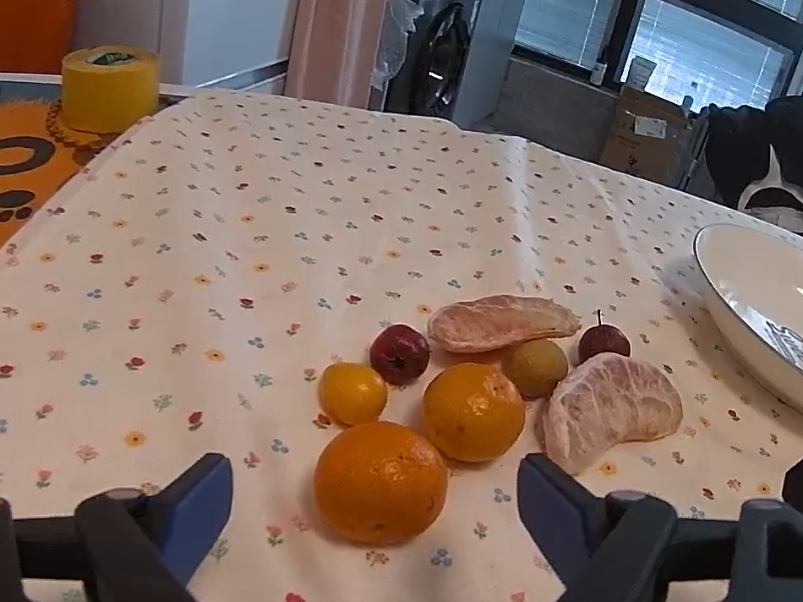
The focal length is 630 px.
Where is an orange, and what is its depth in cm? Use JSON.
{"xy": [377, 477], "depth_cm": 19.0}
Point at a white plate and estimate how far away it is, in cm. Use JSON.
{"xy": [776, 298], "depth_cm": 40.0}
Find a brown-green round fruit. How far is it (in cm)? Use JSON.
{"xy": [532, 366], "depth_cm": 27.4}
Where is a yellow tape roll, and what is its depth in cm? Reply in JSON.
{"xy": [110, 88], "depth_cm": 41.4}
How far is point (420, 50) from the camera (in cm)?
169.4
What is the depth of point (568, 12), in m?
2.56
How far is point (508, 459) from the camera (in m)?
0.25
